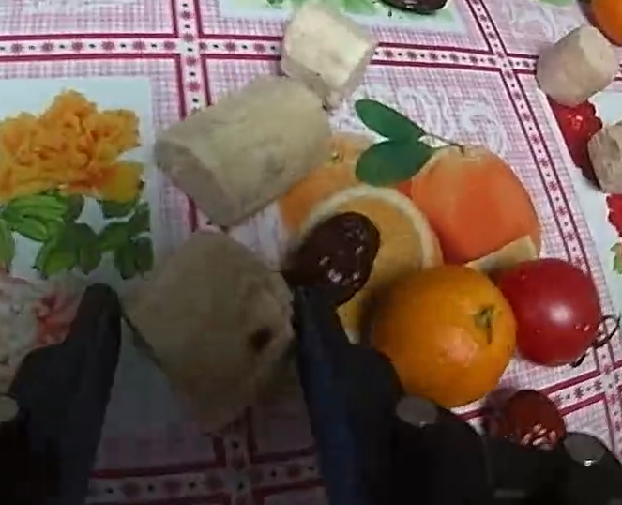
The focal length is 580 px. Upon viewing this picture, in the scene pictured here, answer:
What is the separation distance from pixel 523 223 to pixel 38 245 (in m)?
0.146

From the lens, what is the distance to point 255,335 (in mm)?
105

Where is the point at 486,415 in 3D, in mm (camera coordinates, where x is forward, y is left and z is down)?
(152, -50, 46)

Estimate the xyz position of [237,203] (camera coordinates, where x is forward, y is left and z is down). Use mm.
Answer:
(129, 16, -11)

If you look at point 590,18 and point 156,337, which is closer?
point 156,337

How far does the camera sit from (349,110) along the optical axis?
0.175 m

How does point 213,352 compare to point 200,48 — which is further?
point 200,48

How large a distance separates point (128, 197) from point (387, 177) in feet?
0.247

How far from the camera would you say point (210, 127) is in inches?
5.01

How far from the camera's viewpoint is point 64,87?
0.147 m

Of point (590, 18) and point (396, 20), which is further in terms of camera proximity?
point (590, 18)

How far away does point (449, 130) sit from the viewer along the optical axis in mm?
185

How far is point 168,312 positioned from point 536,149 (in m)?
0.148

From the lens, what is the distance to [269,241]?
0.494ft

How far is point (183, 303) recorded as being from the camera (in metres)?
0.106

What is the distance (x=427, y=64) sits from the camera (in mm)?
193

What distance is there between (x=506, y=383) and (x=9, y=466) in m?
0.132

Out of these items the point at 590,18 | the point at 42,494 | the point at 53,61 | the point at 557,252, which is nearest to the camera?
the point at 42,494

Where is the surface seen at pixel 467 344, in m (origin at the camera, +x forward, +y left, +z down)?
(0.126, -0.036, 0.021)

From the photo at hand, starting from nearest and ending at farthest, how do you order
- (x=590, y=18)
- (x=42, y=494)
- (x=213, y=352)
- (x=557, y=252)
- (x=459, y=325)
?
(x=42, y=494), (x=213, y=352), (x=459, y=325), (x=557, y=252), (x=590, y=18)

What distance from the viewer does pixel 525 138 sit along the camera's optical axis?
0.644 feet

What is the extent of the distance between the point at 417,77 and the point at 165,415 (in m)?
0.135
